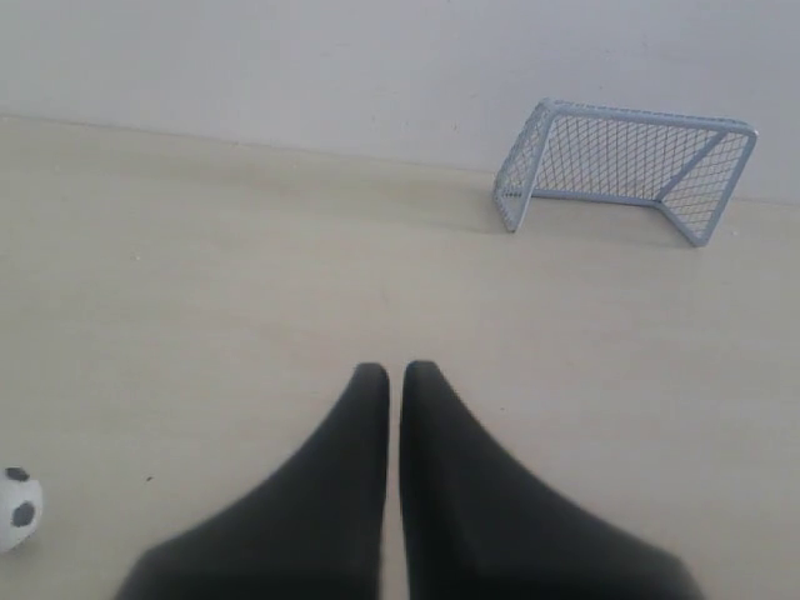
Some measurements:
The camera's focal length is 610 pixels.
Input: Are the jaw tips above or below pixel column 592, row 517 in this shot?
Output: above
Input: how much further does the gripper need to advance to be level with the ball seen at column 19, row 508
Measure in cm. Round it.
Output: 12 centimeters
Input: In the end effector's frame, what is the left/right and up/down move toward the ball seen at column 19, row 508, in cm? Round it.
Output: left 17 centimeters; down 12 centimeters
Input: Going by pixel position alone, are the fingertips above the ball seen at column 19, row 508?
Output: yes
